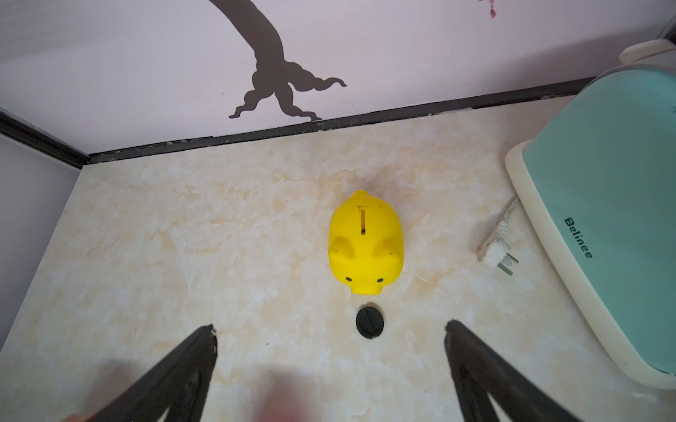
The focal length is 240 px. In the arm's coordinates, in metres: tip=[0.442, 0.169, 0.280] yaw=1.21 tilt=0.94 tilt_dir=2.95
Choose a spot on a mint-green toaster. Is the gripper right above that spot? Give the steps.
Mint-green toaster: pixel (603, 218)
Spot straight below the gripper: (373, 332)
Offset right in the image ≈ 0.237 m
Offset up in the image ≈ 0.095 m
Image right, in the arm's axes = (cos(yaw), sin(yaw)) = (cos(1.21), sin(1.21)) = (0.353, 0.936)
Image up, in the arm's axes = (-sin(yaw), cos(yaw)) = (-0.936, 0.353)
Move = offset right · image right + offset up · image up = 0.237 · (0.353, 0.936) + 0.095 · (-0.936, 0.353) = (-0.005, 0.255) m
New position = tip + move = (0.442, 0.169) + (-0.005, 0.255) = (0.437, 0.424) m
Length of the move = √((-0.005)² + 0.255²) = 0.255 m
Lined up (within 0.02 m)? 0.255 ≥ 0.02, so no
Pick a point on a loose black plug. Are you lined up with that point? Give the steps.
Loose black plug: pixel (370, 321)
Spot straight below the gripper: (373, 332)
Offset right in the image ≈ -0.004 m
Offset up in the image ≈ 0.013 m
Image right, in the arm's axes = (cos(yaw), sin(yaw)) = (cos(1.21), sin(1.21)) = (0.353, 0.936)
Image up, in the arm's axes = (-sin(yaw), cos(yaw)) = (-0.936, 0.353)
Move = offset right · image right + offset up · image up = -0.004 · (0.353, 0.936) + 0.013 · (-0.936, 0.353) = (-0.014, 0.001) m
New position = tip + move = (0.442, 0.169) + (-0.014, 0.001) = (0.428, 0.170) m
Length of the move = √((-0.014)² + 0.001²) = 0.014 m
Lined up (within 0.02 m)? 0.014 < 0.02, so yes
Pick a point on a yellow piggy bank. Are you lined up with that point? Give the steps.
Yellow piggy bank: pixel (365, 241)
Spot straight below the gripper: (373, 332)
Offset right in the image ≈ 0.005 m (measured parallel to the ground, though from here the point appears left of the landing spot)
Offset up in the image ≈ 0.086 m
Image right, in the arm's axes = (cos(yaw), sin(yaw)) = (cos(1.21), sin(1.21)) = (0.353, 0.936)
Image up, in the arm's axes = (-sin(yaw), cos(yaw)) = (-0.936, 0.353)
Move = offset right · image right + offset up · image up = 0.005 · (0.353, 0.936) + 0.086 · (-0.936, 0.353) = (-0.079, 0.035) m
New position = tip + move = (0.442, 0.169) + (-0.079, 0.035) = (0.363, 0.204) m
Length of the move = √((-0.079)² + 0.035²) = 0.086 m
Lined up (within 0.02 m)? 0.086 ≥ 0.02, so no
